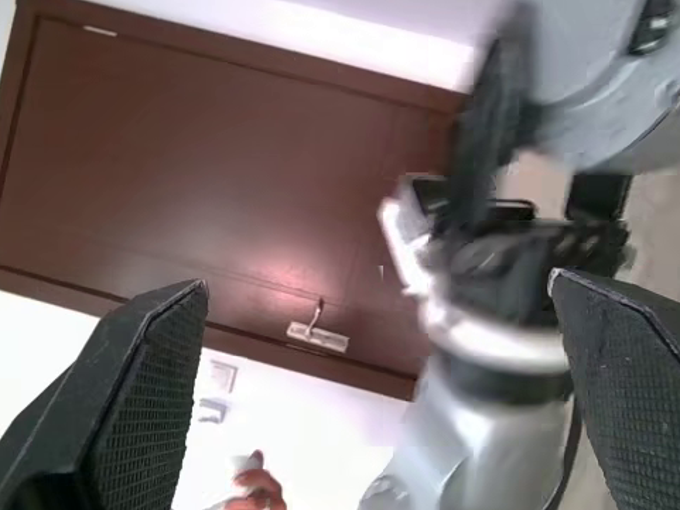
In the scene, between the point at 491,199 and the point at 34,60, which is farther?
the point at 34,60

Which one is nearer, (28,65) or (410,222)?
(410,222)

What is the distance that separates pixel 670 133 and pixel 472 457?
0.422ft

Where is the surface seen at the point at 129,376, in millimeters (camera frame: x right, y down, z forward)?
(-26, 15, 68)

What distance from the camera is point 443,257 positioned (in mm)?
192

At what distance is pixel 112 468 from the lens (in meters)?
0.064

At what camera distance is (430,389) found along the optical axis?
21.4 centimetres

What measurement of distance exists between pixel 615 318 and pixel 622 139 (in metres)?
0.062

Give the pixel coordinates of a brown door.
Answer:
[211,188]

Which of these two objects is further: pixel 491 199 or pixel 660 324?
pixel 491 199

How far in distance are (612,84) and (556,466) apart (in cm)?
14.6

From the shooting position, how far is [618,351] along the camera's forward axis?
83mm

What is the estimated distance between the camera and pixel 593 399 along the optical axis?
91 millimetres

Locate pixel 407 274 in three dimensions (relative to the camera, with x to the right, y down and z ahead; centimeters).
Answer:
(2.6, 0.8, 21.9)

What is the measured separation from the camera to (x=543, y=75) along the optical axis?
14.6cm

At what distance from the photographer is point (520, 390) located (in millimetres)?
200

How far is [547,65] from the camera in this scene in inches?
5.68
